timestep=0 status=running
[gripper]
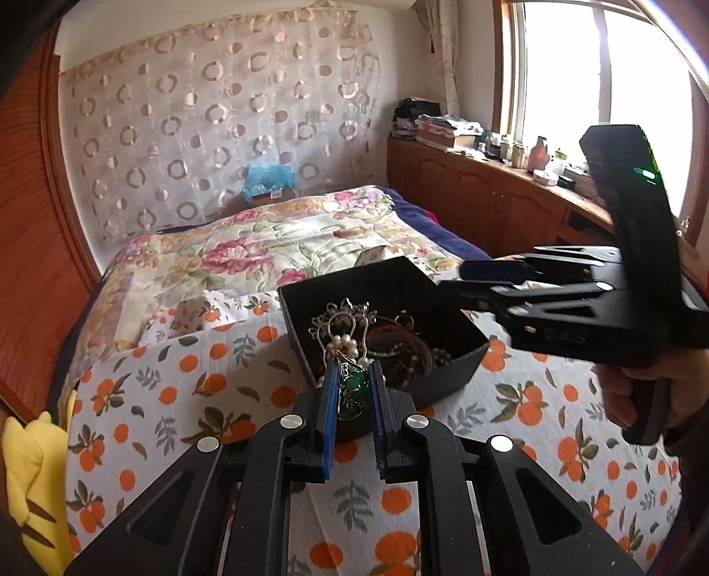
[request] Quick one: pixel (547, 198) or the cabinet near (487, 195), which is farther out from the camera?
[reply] The cabinet near (487, 195)
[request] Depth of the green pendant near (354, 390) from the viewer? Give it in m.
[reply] Approximately 0.12 m
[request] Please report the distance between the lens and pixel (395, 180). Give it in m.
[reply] Approximately 2.06 m
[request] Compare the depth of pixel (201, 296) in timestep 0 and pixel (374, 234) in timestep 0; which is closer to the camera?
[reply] Pixel (201, 296) in timestep 0
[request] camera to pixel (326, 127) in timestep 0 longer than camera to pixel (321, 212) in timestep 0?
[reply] Yep
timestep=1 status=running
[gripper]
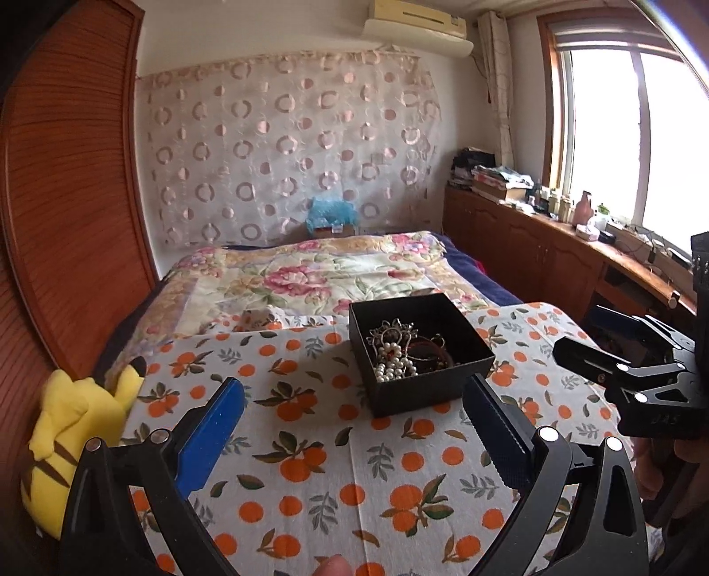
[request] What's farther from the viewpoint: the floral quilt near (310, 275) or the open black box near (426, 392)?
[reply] The floral quilt
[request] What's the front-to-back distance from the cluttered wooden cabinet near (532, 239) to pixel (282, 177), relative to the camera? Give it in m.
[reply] Approximately 0.50 m
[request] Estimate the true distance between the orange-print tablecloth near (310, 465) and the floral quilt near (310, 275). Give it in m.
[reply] Approximately 0.98 m
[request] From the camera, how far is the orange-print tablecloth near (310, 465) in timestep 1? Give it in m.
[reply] Approximately 0.21 m
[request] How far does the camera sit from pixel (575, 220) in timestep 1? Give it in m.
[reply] Approximately 1.16 m
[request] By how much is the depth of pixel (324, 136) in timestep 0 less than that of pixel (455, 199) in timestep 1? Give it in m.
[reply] 0.27 m
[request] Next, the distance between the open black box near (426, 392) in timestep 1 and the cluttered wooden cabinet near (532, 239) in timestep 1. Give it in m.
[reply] Approximately 1.51 m
